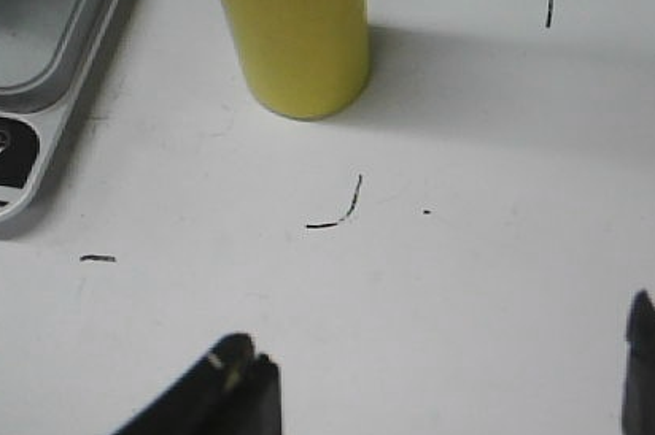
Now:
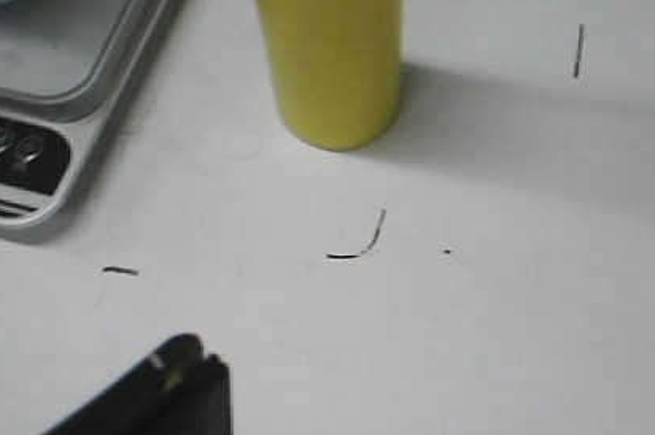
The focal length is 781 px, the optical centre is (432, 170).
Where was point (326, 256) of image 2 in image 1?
[305, 226]
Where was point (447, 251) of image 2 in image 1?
[427, 212]
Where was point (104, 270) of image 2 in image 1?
[81, 259]
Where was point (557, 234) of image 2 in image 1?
[540, 189]
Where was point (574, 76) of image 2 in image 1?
[547, 26]
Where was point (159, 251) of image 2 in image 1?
[138, 235]
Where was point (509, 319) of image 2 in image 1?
[496, 278]
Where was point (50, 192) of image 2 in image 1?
[20, 185]
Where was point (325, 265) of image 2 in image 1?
[304, 236]
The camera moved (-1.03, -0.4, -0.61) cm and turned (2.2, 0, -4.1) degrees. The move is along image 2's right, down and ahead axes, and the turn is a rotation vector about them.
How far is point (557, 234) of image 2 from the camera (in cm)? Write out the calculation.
Same point in image 1: (540, 189)
Lens distortion: small
Without the rotation = (540, 189) rotated by (-2.2, 0, 4.1) degrees = (537, 227)
Shift in x = 537 − 557 = -20 px
Pixels from centre = 537 − 432 = 105 px
Depth = (focal length × move right − pixels from centre × move ahead) ÷ shift = (781 × (-1.03) − 105 × (-0.61)) ÷ (-20) = (-804.43 − (-64.05)) ÷ (-20) = -740.38 ÷ (-20) = 37.0 cm
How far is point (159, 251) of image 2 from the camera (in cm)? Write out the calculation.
Same point in image 1: (138, 235)
Lens distortion: small
Without the rotation = (138, 235) rotated by (-2.2, 0, 4.1) degrees = (132, 244)
Shift in x = 132 − 159 = -27 px
Pixels from centre = 132 − 432 = -300 px
Depth = (focal length × move right − pixels from centre × move ahead) ÷ shift = (781 × (-1.03) − (-300) × (-0.61)) ÷ (-27) = (-804.43 − 183) ÷ (-27) = -987.43 ÷ (-27) = 36.6 cm
